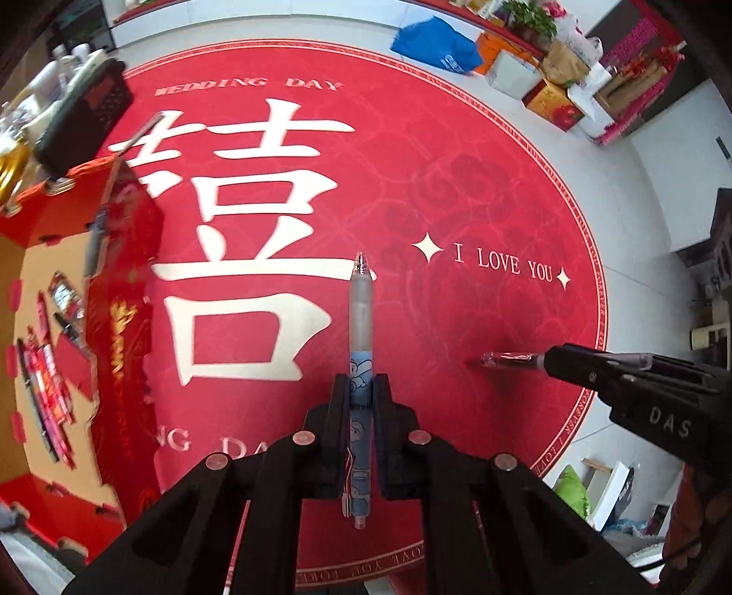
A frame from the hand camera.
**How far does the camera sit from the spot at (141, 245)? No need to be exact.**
Approximately 16 cm.

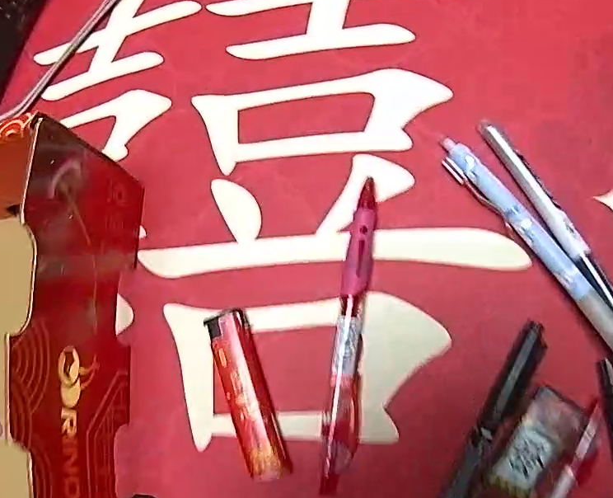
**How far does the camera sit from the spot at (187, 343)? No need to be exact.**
Approximately 24 cm.

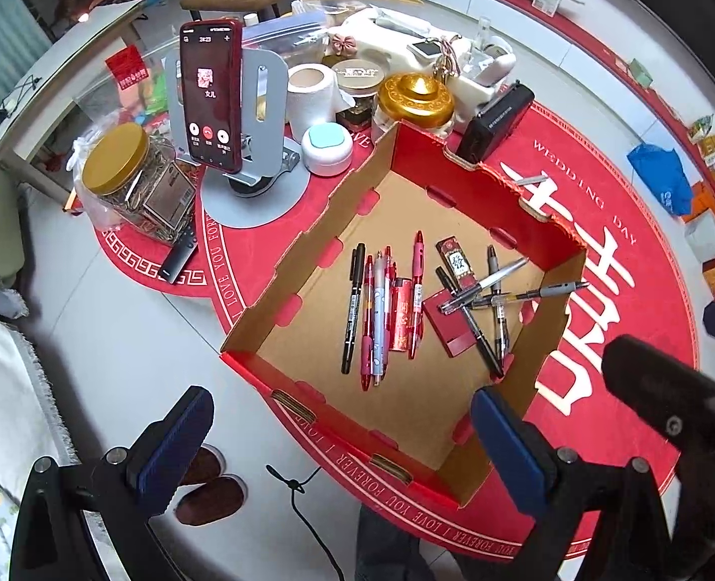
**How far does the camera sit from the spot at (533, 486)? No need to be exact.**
Approximately 6 cm.

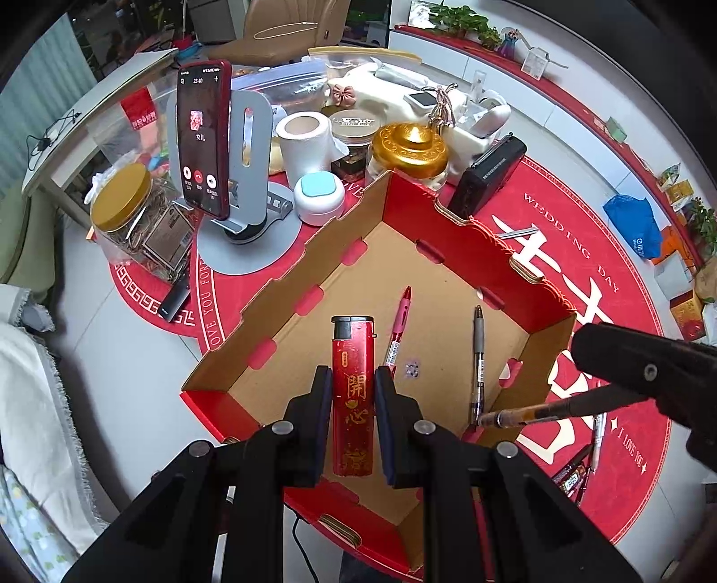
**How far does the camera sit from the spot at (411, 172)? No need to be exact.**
Approximately 27 cm.

